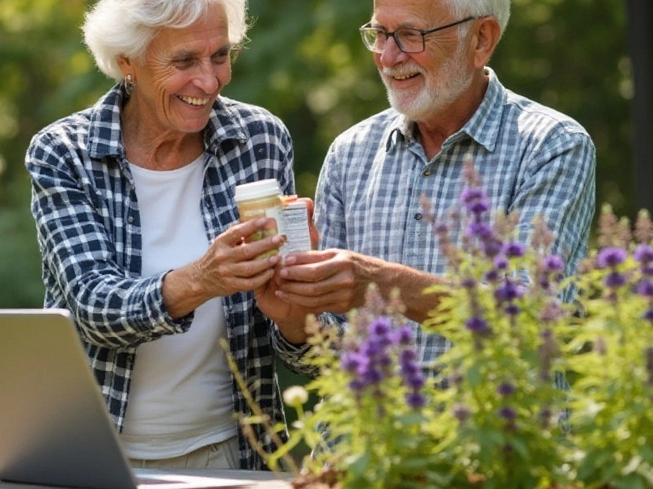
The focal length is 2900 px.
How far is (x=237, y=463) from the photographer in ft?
23.3

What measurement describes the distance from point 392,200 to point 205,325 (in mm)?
638

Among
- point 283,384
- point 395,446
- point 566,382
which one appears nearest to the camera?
point 395,446

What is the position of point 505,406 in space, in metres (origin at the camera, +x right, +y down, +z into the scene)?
(0.30, 0.27, 4.85)

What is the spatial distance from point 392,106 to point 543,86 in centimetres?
1388

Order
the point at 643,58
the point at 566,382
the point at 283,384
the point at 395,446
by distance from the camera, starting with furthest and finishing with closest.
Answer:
the point at 283,384 → the point at 643,58 → the point at 566,382 → the point at 395,446

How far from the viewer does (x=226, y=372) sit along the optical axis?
7.15m

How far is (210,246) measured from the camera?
6298 mm

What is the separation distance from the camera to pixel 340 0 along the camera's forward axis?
18.7 meters

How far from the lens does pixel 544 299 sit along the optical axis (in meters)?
5.00

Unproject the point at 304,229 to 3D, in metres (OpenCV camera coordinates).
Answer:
(-0.05, -0.03, 6.28)

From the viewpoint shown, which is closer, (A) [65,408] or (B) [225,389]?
(A) [65,408]

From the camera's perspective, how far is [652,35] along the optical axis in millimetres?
8884

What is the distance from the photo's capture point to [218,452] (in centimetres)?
707

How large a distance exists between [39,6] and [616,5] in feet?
27.2

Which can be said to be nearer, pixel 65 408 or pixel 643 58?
pixel 65 408

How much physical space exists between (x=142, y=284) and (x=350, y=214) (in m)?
1.15

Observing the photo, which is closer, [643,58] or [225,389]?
[225,389]

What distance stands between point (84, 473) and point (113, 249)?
1.47 meters

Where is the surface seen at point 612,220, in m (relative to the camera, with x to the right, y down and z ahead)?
(0.48, -0.04, 4.88)

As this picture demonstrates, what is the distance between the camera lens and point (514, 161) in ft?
23.3

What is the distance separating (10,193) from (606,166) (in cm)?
1044

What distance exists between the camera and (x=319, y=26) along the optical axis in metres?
19.5
